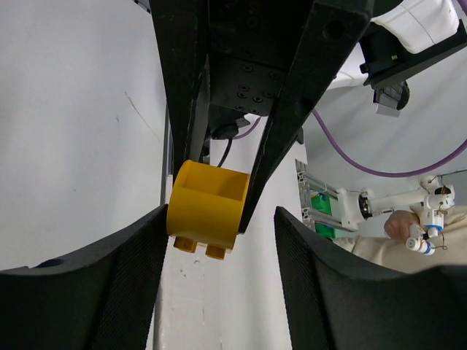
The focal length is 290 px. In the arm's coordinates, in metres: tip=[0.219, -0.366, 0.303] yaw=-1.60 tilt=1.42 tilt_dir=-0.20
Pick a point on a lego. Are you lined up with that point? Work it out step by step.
Lego: at (208, 208)
Going straight down, the gripper lands at: (41, 265)
Error right in the image ≈ -0.022 m, ignoring height (the point only appears right of the landing spot because of the viewpoint)
Error up in the image ≈ -0.008 m, ignoring height (the point only appears above the landing spot because of the viewpoint)
Image right, in the arm's axes = (cos(yaw), sin(yaw)) = (cos(-1.60), sin(-1.60)) = (-0.029, -1.000)
Image up, in the arm's axes = (-sin(yaw), cos(yaw)) = (1.000, -0.029)
Move = error right × image right + error up × image up = -0.022 × (-0.029, -1.000) + (-0.008) × (1.000, -0.029) = (-0.007, 0.022) m
New position = tip + move = (0.219, -0.366) + (-0.007, 0.022) = (0.212, -0.344) m
Length of the move = √((-0.007)² + 0.022²) = 0.023 m
Lined up (within 0.02 m)? 0.023 ≥ 0.02, so no
